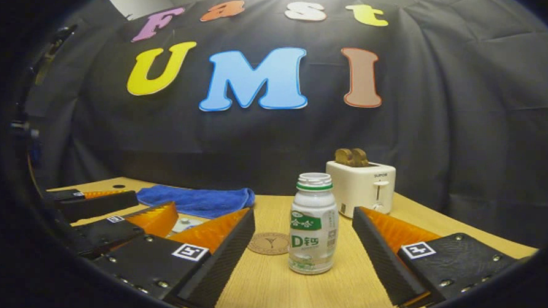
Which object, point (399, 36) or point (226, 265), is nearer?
point (226, 265)

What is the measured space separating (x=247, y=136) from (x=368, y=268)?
0.524 metres

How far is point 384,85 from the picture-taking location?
0.533 meters

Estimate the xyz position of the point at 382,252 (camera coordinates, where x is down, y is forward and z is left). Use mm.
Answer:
(63, 74, -58)

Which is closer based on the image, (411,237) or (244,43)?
(411,237)

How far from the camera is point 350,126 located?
567 mm

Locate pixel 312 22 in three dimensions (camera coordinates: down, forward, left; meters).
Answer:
(-0.581, 0.518, -0.133)

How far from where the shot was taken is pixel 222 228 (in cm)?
11.3

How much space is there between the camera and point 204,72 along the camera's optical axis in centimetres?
57.1

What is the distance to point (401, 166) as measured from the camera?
0.561 metres

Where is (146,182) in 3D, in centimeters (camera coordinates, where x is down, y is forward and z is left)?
(14.5, 65.6, 57.3)

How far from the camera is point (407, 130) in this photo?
0.544 meters

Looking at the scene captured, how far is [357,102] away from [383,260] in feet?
1.943

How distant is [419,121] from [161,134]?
0.999m

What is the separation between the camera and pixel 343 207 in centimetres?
41.7

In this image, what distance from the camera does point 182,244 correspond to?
76 mm

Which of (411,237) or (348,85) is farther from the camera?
(348,85)

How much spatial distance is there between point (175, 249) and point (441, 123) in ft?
2.898

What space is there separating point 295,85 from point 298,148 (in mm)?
232

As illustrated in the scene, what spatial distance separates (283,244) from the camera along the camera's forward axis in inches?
12.17

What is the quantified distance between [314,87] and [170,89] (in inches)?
21.24
